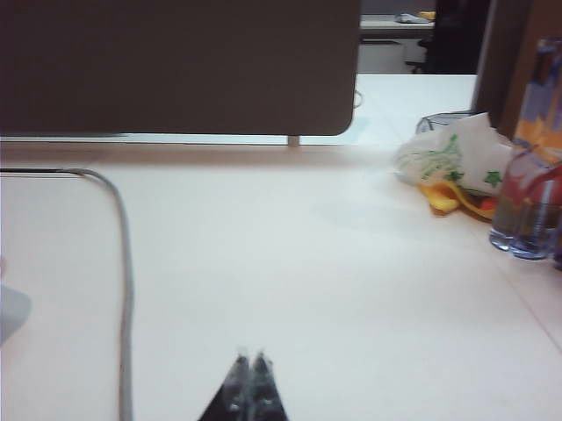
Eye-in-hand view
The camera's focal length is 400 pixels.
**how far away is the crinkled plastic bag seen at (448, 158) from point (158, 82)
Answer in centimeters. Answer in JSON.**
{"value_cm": 43.6}

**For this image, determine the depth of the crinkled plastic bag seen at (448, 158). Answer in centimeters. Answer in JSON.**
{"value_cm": 50.0}

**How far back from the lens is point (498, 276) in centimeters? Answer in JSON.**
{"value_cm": 37.4}

